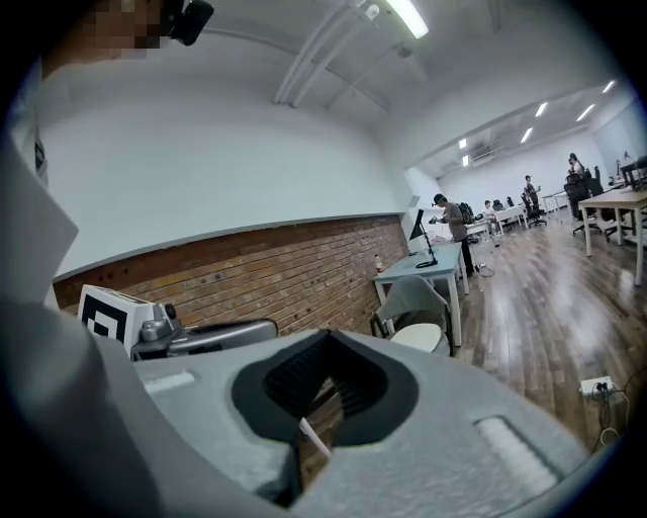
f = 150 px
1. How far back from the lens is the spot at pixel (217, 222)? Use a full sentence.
As far as I can tell, the spot at pixel (217, 222) is 0.738 m from the camera.
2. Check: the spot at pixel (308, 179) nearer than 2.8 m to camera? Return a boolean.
true
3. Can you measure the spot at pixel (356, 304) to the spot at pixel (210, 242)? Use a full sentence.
Measured in 3D, the distance from the spot at pixel (356, 304) to the spot at pixel (210, 242) is 1.252 m.
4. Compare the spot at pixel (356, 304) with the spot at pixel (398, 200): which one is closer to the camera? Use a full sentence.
Measured from the camera, the closer of the spot at pixel (356, 304) and the spot at pixel (398, 200) is the spot at pixel (356, 304).
